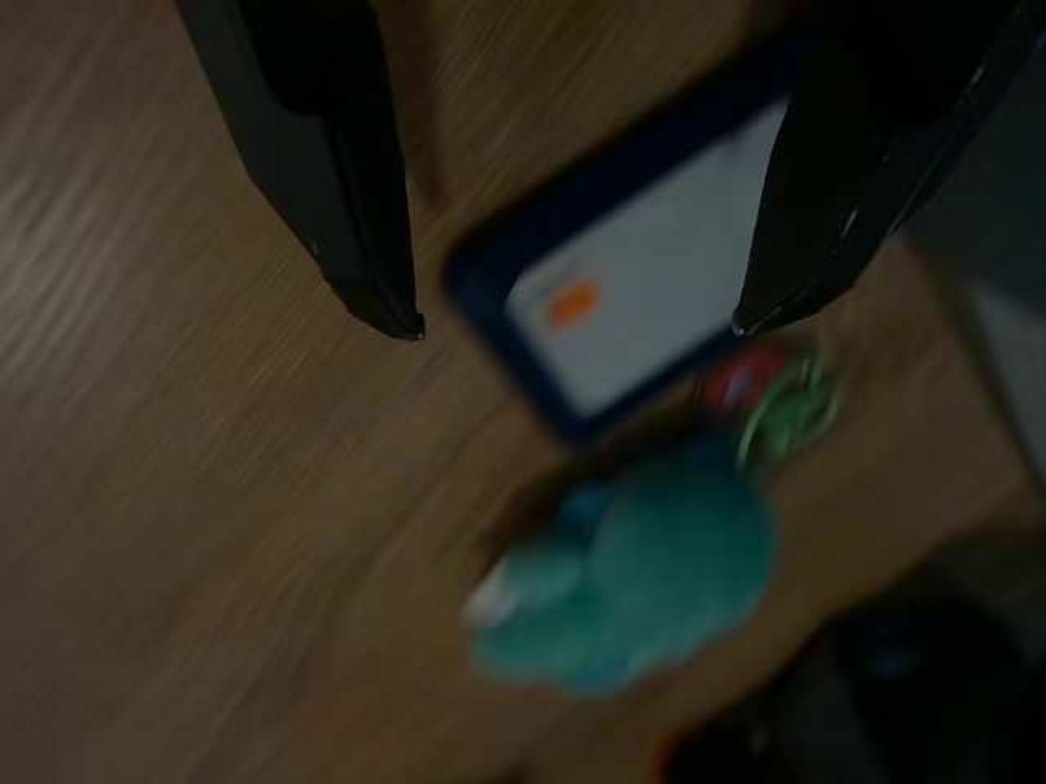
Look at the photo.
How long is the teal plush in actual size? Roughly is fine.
11 centimetres end to end.

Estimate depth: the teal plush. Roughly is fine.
About 20 centimetres.

